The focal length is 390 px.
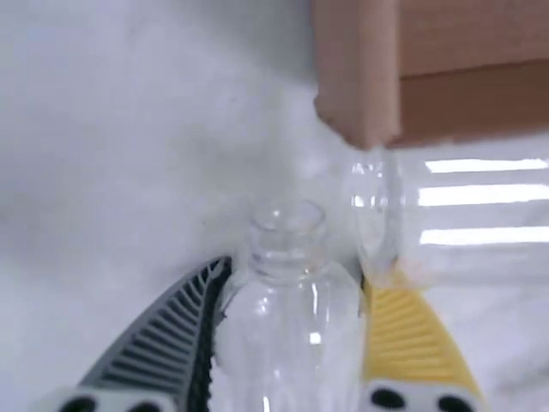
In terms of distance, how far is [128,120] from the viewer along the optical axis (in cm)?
12.1

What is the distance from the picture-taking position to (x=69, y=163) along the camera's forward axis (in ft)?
0.414

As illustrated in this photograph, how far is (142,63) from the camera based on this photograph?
0.114m

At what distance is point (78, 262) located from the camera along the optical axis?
0.465 ft

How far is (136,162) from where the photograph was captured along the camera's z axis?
0.126 m

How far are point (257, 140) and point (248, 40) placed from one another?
0.095 ft

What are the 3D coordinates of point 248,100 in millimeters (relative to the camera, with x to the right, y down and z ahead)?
(-8, -33, 118)

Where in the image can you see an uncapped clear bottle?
(287, 300)

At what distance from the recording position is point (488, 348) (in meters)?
0.141

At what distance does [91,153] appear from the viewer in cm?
12.5

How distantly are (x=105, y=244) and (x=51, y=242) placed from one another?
0.019 metres

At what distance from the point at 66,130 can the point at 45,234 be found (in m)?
0.040

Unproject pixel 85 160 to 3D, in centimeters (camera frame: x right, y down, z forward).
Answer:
(-6.2, -1.5, 12.6)

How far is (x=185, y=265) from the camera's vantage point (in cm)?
14.2

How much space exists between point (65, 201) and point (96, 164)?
0.018m
